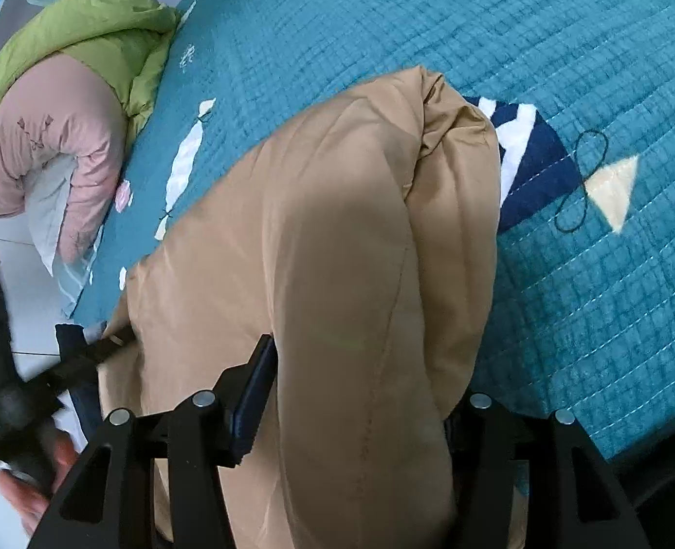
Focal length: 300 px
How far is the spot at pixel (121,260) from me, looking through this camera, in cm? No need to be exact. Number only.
41

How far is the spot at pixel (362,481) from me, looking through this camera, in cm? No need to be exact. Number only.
6

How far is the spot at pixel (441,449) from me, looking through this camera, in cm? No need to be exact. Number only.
6

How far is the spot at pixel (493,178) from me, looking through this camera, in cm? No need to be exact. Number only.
10

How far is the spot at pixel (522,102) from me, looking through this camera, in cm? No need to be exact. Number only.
10

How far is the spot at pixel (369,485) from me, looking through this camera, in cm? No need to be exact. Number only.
6

